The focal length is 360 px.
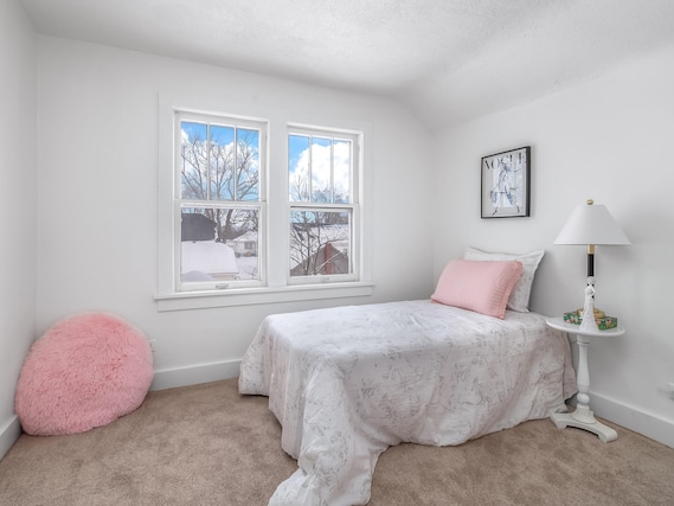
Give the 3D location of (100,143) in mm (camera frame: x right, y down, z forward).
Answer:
(-1667, -768, 2524)

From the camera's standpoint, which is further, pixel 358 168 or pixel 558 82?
pixel 358 168

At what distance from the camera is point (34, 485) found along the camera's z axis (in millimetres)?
1649

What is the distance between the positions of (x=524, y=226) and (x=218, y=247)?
247cm

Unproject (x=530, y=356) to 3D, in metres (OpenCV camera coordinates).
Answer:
(1.22, 0.65, 2.27)

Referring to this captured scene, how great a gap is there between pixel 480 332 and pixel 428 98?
7.20ft

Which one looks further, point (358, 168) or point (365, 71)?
point (358, 168)

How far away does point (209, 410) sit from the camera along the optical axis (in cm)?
237

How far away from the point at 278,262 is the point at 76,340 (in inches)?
58.4

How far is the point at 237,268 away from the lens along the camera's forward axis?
9.94 ft

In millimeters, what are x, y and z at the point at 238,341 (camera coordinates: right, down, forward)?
(-807, 727, 2944)

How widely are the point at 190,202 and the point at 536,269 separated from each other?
2702 mm

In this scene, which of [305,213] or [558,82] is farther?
[305,213]

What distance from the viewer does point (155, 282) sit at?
8.81 feet

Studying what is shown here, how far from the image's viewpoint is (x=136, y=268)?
2634 mm

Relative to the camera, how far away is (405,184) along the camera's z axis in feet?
11.9

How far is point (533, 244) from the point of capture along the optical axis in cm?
279

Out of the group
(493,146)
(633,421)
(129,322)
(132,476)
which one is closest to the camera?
(132,476)

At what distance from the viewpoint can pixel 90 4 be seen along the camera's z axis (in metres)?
2.09

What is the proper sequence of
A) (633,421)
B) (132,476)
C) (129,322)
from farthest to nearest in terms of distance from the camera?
(129,322)
(633,421)
(132,476)

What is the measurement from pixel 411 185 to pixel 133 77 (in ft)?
8.31

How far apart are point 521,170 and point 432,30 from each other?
4.11ft

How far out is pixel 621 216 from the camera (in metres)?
2.24
